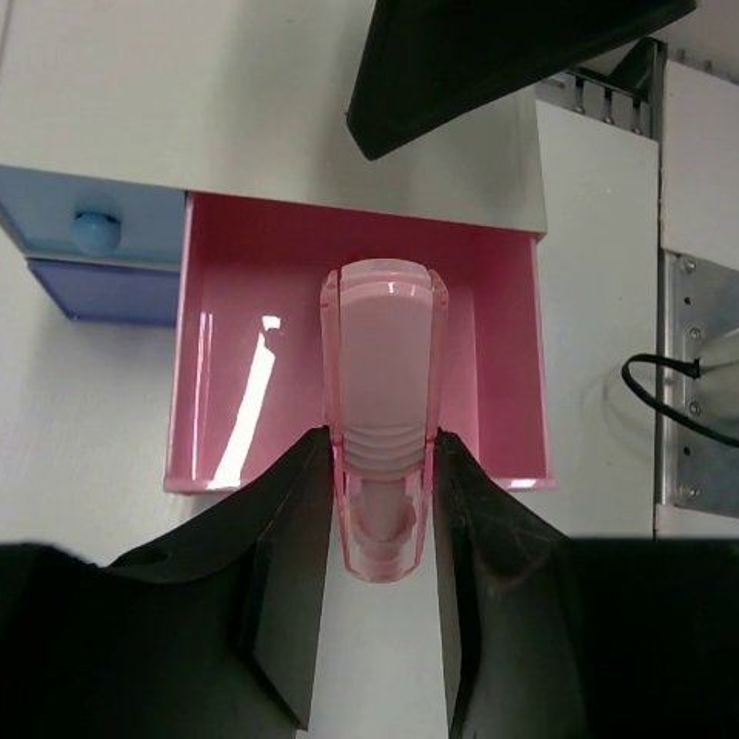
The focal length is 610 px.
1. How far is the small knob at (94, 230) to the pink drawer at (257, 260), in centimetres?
Roughly 7.4 cm.
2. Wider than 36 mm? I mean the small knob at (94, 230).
No
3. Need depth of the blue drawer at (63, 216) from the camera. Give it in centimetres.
The depth is 24.6 cm.
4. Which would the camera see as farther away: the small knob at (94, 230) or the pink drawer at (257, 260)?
The pink drawer.
